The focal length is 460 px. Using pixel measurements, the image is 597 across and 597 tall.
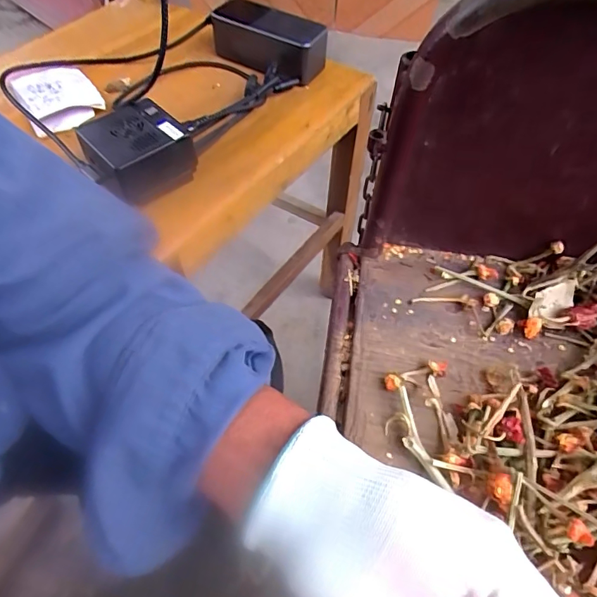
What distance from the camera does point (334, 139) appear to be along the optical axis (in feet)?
1.757

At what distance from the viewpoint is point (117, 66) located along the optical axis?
556 mm

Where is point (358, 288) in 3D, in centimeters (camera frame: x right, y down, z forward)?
(5.0, -0.8, 38.2)

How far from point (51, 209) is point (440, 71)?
24.0cm

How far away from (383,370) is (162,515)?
0.174 metres

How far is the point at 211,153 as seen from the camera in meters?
0.456

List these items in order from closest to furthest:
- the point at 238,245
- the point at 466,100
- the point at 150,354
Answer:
the point at 150,354 → the point at 466,100 → the point at 238,245

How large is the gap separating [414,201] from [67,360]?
286 mm

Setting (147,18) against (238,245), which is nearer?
(147,18)

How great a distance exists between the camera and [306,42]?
49.0 centimetres

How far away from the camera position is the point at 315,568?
7.29 inches

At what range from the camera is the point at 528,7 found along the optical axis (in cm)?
22.1

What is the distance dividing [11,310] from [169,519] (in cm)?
14.3

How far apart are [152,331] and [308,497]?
127mm

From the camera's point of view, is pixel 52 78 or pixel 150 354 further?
pixel 52 78

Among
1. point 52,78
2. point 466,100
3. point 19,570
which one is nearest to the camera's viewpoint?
point 466,100

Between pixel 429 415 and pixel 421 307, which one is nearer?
pixel 429 415

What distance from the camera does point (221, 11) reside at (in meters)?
0.515

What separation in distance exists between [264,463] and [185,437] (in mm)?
46

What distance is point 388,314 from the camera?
0.366 metres

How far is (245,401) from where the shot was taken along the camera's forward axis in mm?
227

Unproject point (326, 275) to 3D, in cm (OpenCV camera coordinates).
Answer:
(4.9, -4.0, 80.2)

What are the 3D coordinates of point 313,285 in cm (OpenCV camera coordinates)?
(2.8, -2.4, 87.6)
